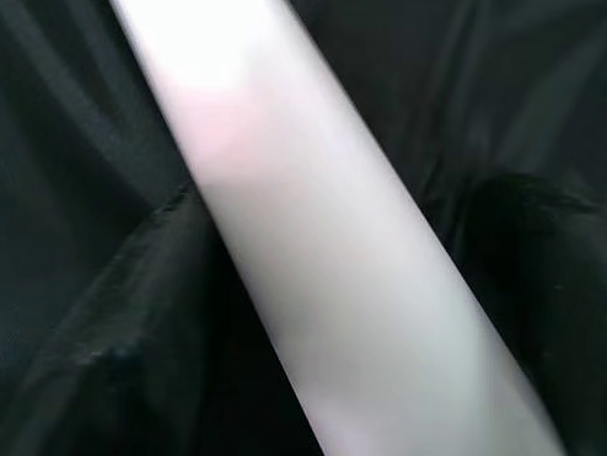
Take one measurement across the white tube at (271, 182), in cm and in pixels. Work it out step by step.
Real span ≈ 2.9 cm
Opposite edges: (214, 217), (364, 128)
Span in pixels = √((364 − 214)² + (217 − 128)²) = 174 px
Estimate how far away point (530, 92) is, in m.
0.108
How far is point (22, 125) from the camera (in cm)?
9.4
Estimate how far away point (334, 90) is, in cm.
8.7
